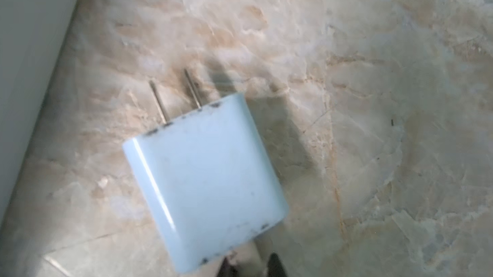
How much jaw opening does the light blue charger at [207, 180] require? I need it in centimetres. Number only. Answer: 4.1
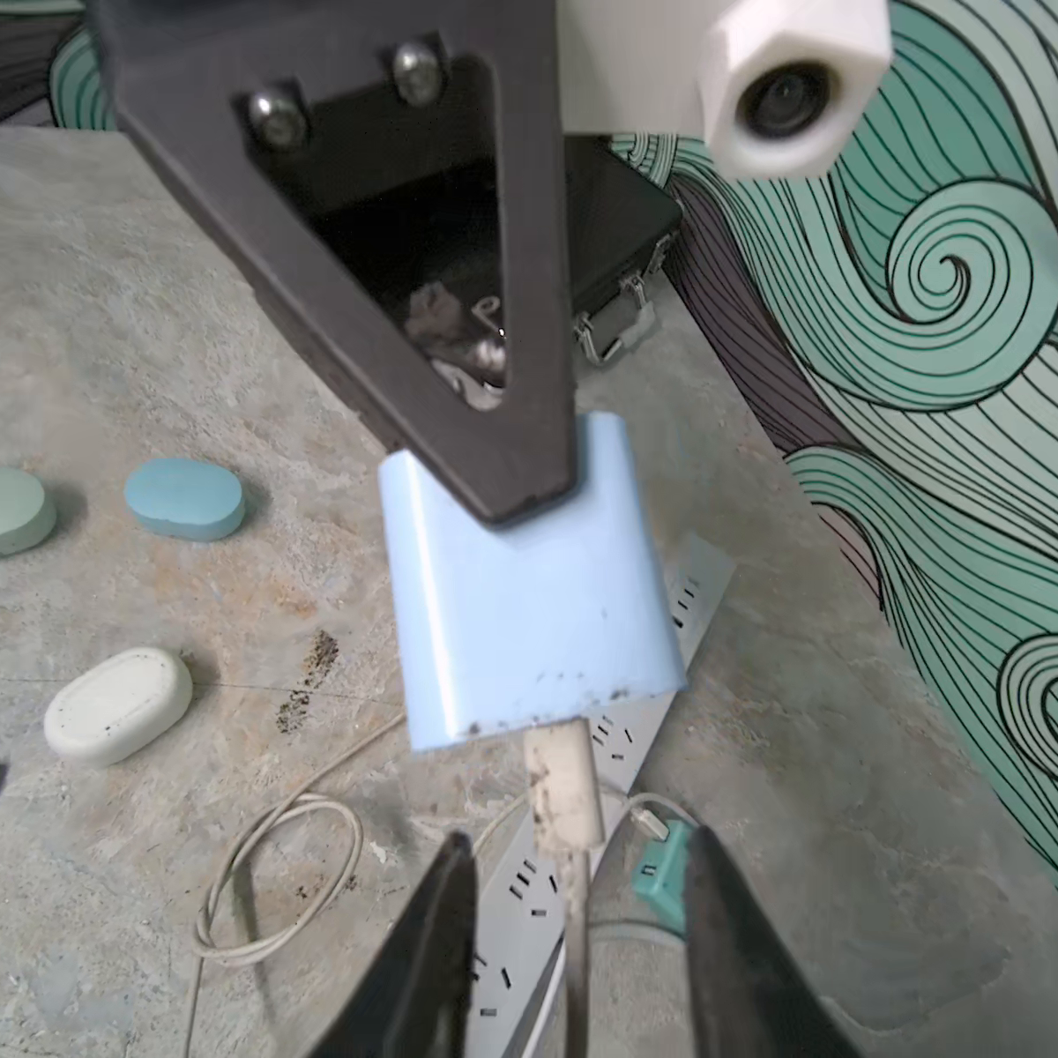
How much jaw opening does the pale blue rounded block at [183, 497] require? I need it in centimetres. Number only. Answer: 4.5
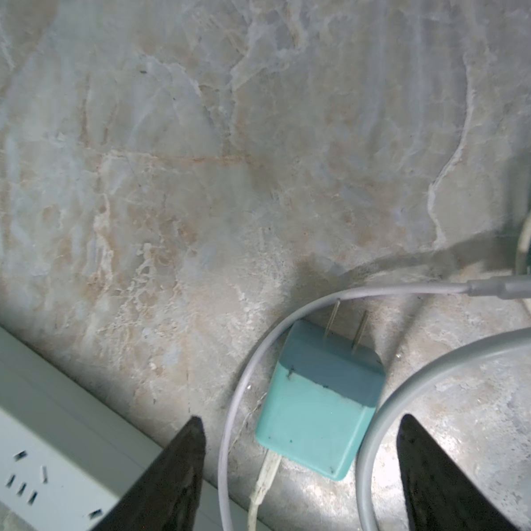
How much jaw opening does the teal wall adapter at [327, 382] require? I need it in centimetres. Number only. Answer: 4.2
